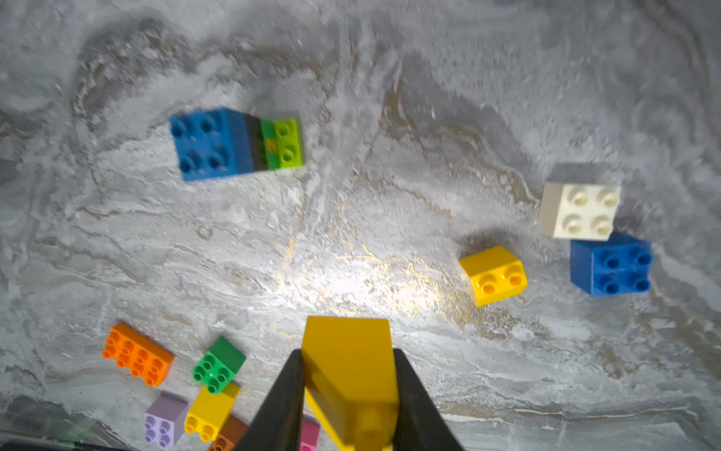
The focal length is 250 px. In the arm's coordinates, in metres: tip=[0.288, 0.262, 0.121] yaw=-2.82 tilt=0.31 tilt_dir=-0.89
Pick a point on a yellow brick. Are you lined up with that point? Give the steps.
Yellow brick: at (347, 371)
Spot straight below the gripper: (351, 365)
Gap right in the image ~ 0.000 m
Gap up in the image ~ 0.009 m (as if seen from straight overhead; perspective puts the point's pixel below the landing spot)
Image right, in the arm's axes = (cos(yaw), sin(yaw)) = (cos(-2.82), sin(-2.82)) = (-0.949, -0.316)
Image up, in the arm's axes = (-sin(yaw), cos(yaw)) = (0.316, -0.949)
Move = gap right * image right + gap up * image up = 0.000 * (-0.949, -0.316) + 0.009 * (0.316, -0.949) = (0.003, -0.009) m
Target = tip + move = (0.288, 0.262) + (0.003, -0.009) = (0.291, 0.253) m
Length of the move = sqrt(0.003**2 + (-0.009)**2) = 0.009 m
Lined up (within 0.02 m)? 0.009 < 0.02, so yes
